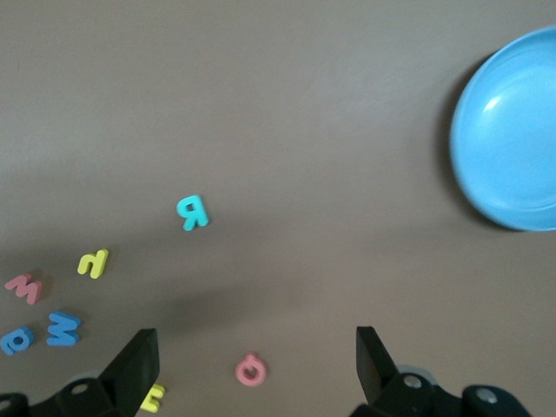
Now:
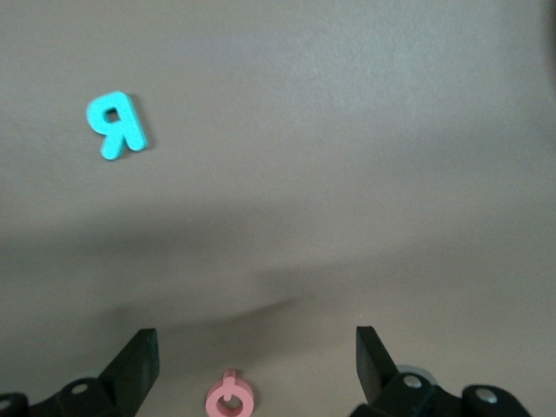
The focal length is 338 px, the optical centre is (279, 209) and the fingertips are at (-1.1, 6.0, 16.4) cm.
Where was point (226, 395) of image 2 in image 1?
[247, 366]
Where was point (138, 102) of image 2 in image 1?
[204, 199]
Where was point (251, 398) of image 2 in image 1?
[264, 369]
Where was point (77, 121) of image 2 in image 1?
[170, 210]
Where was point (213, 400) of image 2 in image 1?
[239, 369]
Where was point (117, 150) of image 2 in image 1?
[192, 226]
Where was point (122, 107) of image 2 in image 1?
[196, 203]
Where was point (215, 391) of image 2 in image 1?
[241, 363]
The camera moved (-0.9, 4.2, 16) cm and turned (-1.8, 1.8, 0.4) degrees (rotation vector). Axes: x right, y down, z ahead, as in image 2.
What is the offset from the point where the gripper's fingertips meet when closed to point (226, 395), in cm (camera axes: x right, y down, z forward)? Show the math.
Match in image 1: (247, 366)
Lens distortion: small
Without the rotation = (247, 366) rotated by (1.8, -1.8, -0.4) degrees = (238, 354)
Shift in y = 354 - 395 = -41 px
Pixels from centre = 354 - 209 = 145 px
Depth = (focal length · move down - pixels from centre · move ahead) / shift = (338 · 4.2 - 145 · 16) / (-41) = (1419.6 - 2320) / (-41) = -900.4 / (-41) = 22.0 cm
Right of the camera = (x - centre x) · depth / focal length = (226 - 279) · 22.0 / 338 = -3.4 cm
Down from the camera = (y - centre y) · depth / focal length = (395 - 209) · 22.0 / 338 = 12.1 cm
From the fingertips = (right, down, depth) - fingertips = (-3.4, 12.1, 22.0) - (-1.1, 6.0, 16.4) = (-2.3, 6.1, 5.6) cm
Is that point where the fingertips would close? no
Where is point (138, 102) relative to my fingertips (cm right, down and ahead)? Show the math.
Match in image 1: (204, 199)
Lens distortion: small
Without the rotation = (204, 199) rotated by (1.8, -1.8, -0.4) degrees = (193, 189)
Shift in y = 189 - 102 = 87 px
Pixels from centre = 189 - 209 = -20 px
Depth = (focal length · move down - pixels from centre · move ahead) / shift = (338 · 4.2 - (-20) · 16) / 87 = (1419.6 - (-320)) / 87 = 1739.6 / 87 = 20.0 cm
Right of the camera ≈ -8.5 cm
Down from the camera ≈ -6.5 cm
From the fingertips = (right, down, depth) - fingertips = (-8.5, -6.5, 20.0) - (-1.1, 6.0, 16.4) = (-7.4, -12.5, 3.6) cm
Is that point where the fingertips would close? no
